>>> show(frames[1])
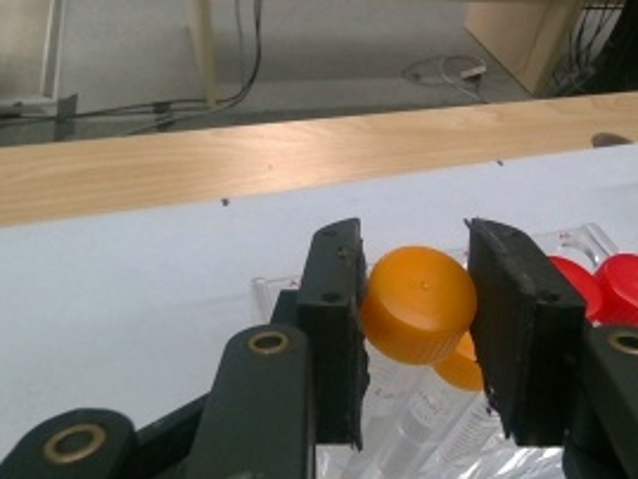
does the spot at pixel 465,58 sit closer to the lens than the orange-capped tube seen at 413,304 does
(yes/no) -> No
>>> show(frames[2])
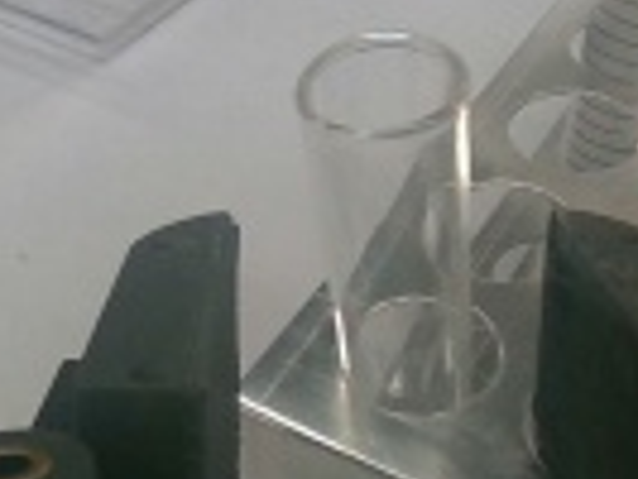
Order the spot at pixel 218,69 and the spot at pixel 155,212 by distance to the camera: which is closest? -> spot at pixel 155,212
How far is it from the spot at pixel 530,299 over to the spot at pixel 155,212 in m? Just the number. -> 0.14
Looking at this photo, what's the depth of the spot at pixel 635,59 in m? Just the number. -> 0.16
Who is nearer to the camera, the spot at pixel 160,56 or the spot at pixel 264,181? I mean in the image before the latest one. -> spot at pixel 264,181
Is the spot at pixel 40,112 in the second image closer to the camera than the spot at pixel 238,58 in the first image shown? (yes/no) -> Yes
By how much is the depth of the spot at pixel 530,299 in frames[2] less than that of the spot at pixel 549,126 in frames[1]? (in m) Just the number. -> 0.33
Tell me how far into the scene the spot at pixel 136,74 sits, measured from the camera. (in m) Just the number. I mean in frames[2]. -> 0.29
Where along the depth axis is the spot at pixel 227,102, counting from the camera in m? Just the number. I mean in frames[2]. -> 0.28
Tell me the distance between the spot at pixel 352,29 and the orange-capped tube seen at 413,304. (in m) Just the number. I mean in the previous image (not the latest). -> 2.19
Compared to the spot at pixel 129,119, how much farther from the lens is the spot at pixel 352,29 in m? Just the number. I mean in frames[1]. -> 0.56
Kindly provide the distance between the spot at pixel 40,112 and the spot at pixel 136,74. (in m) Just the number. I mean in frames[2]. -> 0.03
